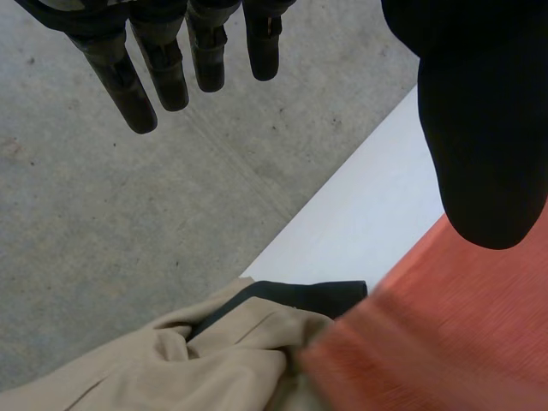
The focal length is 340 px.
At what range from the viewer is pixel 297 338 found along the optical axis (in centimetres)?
24.0

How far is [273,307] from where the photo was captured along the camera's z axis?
265 mm

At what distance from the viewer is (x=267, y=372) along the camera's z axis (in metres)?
0.212

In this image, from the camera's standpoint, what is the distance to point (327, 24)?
69.3 centimetres

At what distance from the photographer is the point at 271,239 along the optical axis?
0.653 metres

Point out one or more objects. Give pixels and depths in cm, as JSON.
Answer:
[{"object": "garment", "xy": [198, 367], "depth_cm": 21.2}]

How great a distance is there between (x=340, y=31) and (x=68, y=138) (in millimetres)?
562

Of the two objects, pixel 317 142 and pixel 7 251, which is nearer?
pixel 7 251

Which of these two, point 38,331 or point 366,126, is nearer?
point 38,331

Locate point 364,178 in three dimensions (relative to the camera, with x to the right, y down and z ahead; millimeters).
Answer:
(145, -48, 545)

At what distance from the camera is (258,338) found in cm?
24.1

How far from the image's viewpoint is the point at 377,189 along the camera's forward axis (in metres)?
0.472

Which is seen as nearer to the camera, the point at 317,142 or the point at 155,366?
the point at 155,366

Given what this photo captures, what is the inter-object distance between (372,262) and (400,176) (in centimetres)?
15.8

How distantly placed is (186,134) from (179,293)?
11.20 inches

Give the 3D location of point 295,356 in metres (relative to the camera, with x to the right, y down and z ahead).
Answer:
(0.015, 0.108, 0.244)

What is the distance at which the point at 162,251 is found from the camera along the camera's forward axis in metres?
0.587

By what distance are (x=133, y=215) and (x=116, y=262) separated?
0.084 meters
